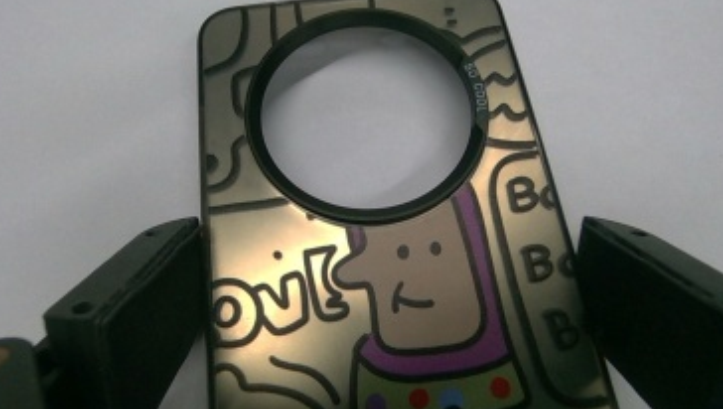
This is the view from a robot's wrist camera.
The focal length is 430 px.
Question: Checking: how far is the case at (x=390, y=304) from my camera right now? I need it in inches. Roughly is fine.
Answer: 3

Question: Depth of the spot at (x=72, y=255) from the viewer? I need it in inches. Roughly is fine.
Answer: 4

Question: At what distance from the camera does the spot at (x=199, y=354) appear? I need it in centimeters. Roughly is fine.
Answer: 9

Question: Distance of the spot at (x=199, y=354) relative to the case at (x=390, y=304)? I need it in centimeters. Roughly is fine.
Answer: 4

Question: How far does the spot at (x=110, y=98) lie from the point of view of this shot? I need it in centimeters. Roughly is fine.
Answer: 11

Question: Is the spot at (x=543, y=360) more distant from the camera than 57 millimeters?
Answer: Yes

